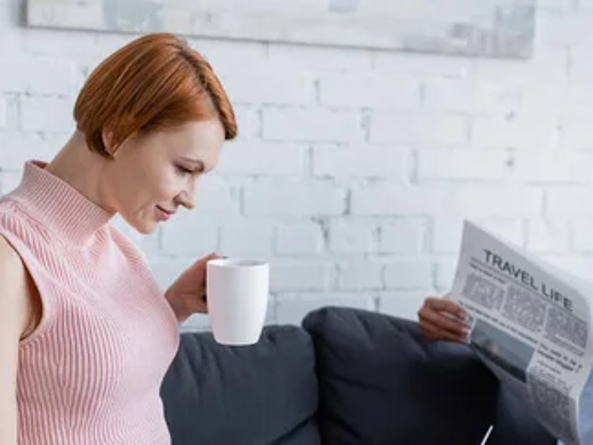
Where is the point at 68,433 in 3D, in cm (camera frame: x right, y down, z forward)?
(-27, 25, 135)

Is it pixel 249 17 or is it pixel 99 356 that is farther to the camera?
pixel 249 17

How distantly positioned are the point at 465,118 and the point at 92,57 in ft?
2.63

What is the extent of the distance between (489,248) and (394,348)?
0.25 metres

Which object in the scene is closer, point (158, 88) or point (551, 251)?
point (158, 88)

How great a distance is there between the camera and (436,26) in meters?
2.37

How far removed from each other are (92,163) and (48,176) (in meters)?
0.06

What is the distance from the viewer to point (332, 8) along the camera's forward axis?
2.27 m

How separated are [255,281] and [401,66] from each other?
99 centimetres

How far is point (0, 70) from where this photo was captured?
205 centimetres

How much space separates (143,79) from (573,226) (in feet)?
4.83

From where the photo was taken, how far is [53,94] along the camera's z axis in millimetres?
2088

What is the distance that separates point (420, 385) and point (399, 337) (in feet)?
0.31

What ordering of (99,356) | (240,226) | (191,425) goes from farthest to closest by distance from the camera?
(240,226) → (191,425) → (99,356)

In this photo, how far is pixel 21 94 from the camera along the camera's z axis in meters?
2.07

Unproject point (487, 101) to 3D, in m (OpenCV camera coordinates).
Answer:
(0.40, -0.25, 2.46)

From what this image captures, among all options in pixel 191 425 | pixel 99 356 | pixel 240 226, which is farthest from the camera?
pixel 240 226

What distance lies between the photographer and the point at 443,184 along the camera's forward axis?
244 cm

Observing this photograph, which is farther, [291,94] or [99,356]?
[291,94]

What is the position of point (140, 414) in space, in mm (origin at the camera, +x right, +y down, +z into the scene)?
(-198, 242, 1446)

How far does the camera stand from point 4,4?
204 cm

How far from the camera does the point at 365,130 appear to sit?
2.35 meters

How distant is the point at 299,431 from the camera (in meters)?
2.02
